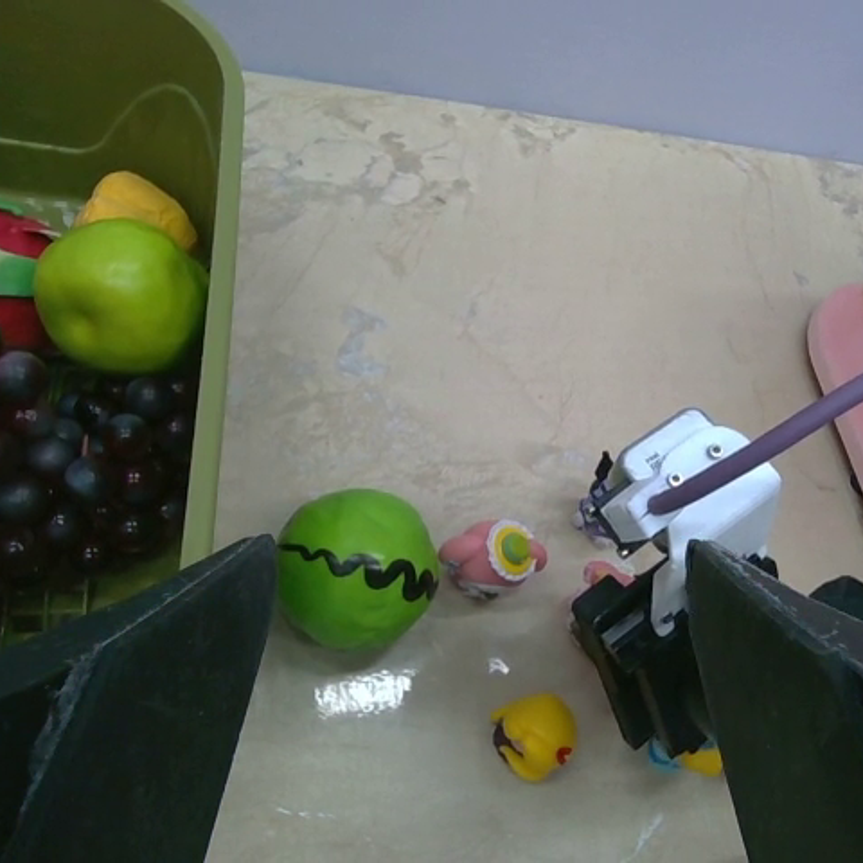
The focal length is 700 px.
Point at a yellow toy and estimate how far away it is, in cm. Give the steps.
Location: (536, 734)
Edges: (518, 699), (553, 770)
Size in the image = √((553 - 518)² + (770 - 699)²) = 79 px
Real size ≈ 3.7 cm
Distance from the camera = focal length · real size / size in the image = 700 · 3.7 / 79 = 32.8 cm
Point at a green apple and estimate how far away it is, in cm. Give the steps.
Location: (119, 293)
Edges: (120, 220), (120, 373)
Size in the image = 373 - 220 = 153 px
Real size ≈ 6.9 cm
Distance from the camera = focal length · real size / size in the image = 700 · 6.9 / 153 = 31.6 cm
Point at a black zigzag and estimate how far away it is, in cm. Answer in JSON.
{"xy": [346, 567], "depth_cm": 31.9}
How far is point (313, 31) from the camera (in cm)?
55.0
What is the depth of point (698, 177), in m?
0.684
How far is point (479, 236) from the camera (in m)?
0.554
